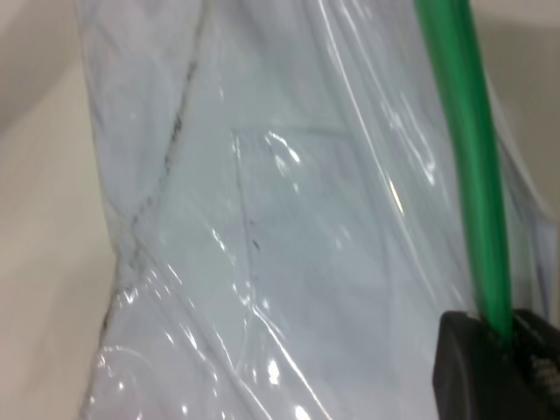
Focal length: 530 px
Say the depth of the surface at (71, 185). (Unit: centimetres) Answer in a sentence.
=> It's about 31.1 cm away.
which of the surface at (46, 329) and the surface at (548, 18) does the camera see from farther away
Answer in a sentence.
=> I think the surface at (46, 329).
what is distance of the surface at (48, 93) to the camera
(Unit: centimetres) Tell me briefly.
=> 34.5 cm.
What's the depth of the surface at (14, 356) in this frame? (Unit: centimetres) Answer in a sentence.
=> The surface at (14, 356) sits about 30.7 cm away.
Report the depth value at the surface at (31, 229). (Unit: centimetres) Tell me briefly.
=> Looks like 32.3 cm.
How far does the surface at (38, 262) lie from the point of view of this shot? (Unit: centimetres) Tell me briefly.
=> Close to 31.3 cm.
Kindly provide the distance between the surface at (14, 356) and the surface at (31, 229). (Unit: centimetres) Tell me briefly.
=> Around 7.4 cm, point to point.
